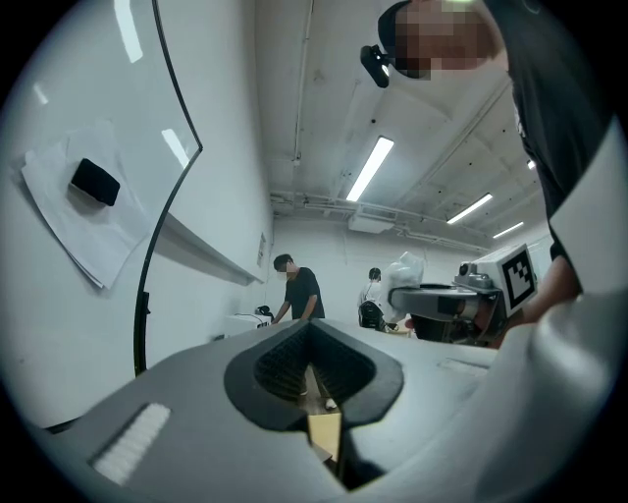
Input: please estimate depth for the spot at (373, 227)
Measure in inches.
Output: 137.1 in or so.
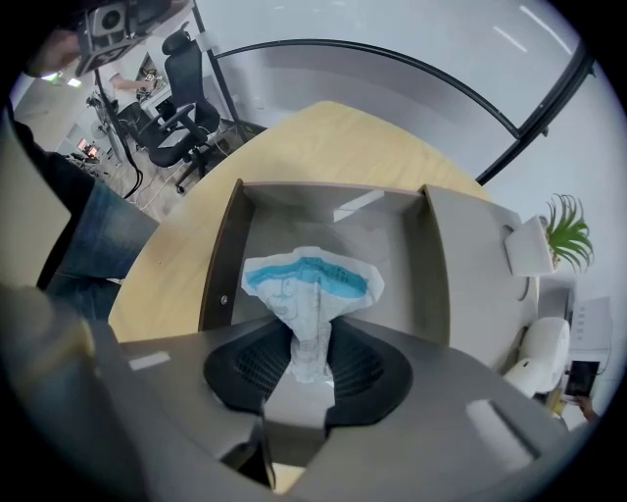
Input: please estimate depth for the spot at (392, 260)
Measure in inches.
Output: 5.2 in or so.
